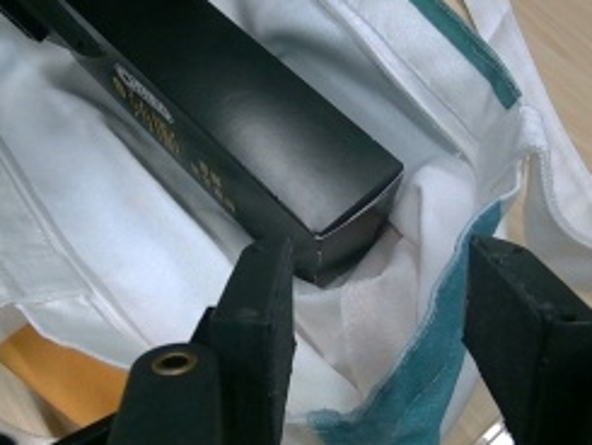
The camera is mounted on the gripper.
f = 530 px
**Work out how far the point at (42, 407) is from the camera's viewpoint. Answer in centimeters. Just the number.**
20.8

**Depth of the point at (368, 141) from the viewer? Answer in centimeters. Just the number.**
20.7

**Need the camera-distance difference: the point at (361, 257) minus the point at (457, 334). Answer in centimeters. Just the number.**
7.5

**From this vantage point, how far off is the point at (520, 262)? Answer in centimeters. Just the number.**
8.7

